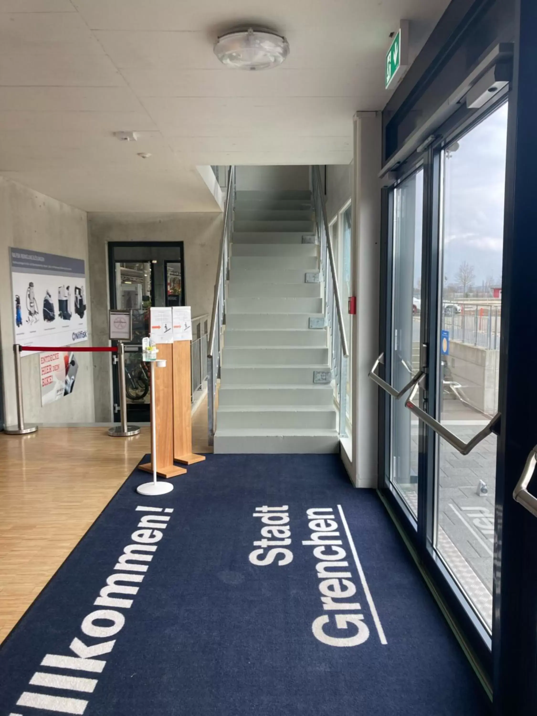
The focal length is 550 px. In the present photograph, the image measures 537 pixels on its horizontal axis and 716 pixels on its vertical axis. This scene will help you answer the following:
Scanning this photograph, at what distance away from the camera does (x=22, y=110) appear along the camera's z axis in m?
3.80

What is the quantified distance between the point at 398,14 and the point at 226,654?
2.96 m

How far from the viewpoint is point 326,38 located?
2.77 m

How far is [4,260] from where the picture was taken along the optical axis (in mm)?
6070

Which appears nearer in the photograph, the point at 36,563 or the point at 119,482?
the point at 36,563

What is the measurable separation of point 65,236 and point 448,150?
6411 mm

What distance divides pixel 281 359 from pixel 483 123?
154 inches

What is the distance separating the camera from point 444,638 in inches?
95.4

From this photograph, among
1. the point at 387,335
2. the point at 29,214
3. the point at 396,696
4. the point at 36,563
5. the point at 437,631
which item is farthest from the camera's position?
the point at 29,214

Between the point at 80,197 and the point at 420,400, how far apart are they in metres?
5.93

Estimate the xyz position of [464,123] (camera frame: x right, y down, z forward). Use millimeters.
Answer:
(846, -1013, 2383)

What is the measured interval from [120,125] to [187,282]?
4569 millimetres

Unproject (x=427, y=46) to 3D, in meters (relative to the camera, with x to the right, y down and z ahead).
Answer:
(0.81, -1.59, 2.82)

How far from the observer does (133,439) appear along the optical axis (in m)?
5.66

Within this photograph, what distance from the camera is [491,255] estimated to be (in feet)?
7.22

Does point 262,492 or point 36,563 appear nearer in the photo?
point 36,563

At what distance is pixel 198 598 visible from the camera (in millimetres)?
2770

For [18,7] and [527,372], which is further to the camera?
[18,7]

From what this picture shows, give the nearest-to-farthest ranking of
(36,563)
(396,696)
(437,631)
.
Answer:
(396,696), (437,631), (36,563)

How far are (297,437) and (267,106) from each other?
9.25ft

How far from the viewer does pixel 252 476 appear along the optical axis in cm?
454

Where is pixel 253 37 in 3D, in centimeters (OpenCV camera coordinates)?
(-7, -156, 269)

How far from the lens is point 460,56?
2.39m
